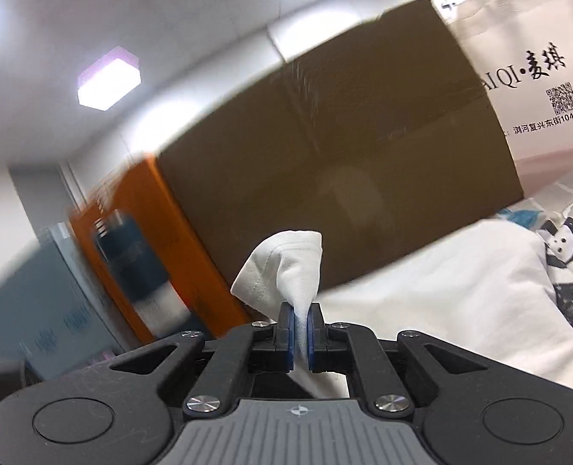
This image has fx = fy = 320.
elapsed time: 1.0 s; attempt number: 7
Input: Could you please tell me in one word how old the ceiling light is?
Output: Unknown
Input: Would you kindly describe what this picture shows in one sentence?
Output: A black two-fingered gripper is in front of a piece of white fabric, with a large brown panel and some printed material behind it.
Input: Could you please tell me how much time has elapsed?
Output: The elapsed time is 1.0 s.
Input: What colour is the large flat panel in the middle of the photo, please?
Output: Dark brown
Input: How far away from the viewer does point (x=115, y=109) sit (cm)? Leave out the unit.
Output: 321.6
